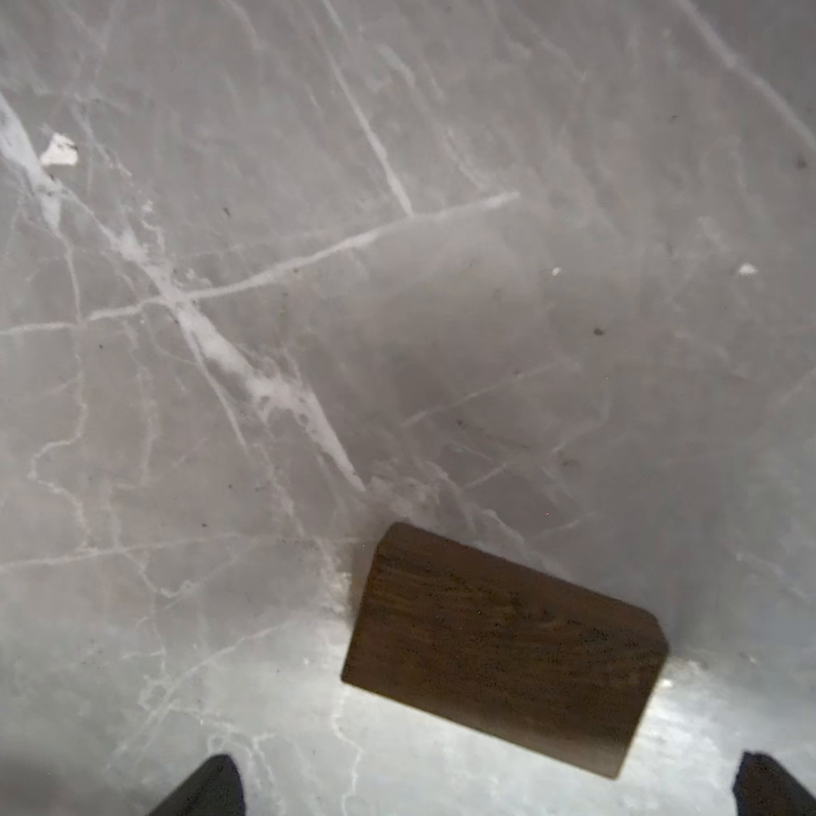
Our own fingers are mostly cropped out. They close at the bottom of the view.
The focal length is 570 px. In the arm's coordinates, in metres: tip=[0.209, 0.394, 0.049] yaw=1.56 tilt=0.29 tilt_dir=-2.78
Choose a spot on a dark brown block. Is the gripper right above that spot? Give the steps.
Dark brown block: at (502, 646)
Where the gripper would land: (493, 710)
Error right in the picture ~ 0.002 m
Error up in the picture ~ 0.014 m
Picture right, in the arm's axes = (cos(yaw), sin(yaw)) = (cos(1.56), sin(1.56)) = (0.011, 1.000)
Picture up, in the arm's axes = (-sin(yaw), cos(yaw)) = (-1.000, 0.011)
Move = error right * picture right + error up * picture up = 0.002 * (0.011, 1.000) + 0.014 * (-1.000, 0.011) = (-0.014, 0.002) m
New position = tip + move = (0.209, 0.394) + (-0.014, 0.002) = (0.195, 0.396) m
Length of the move = sqrt((-0.014)**2 + 0.002**2) = 0.014 m
Lined up (within 0.02 m)? 0.014 < 0.02, so yes
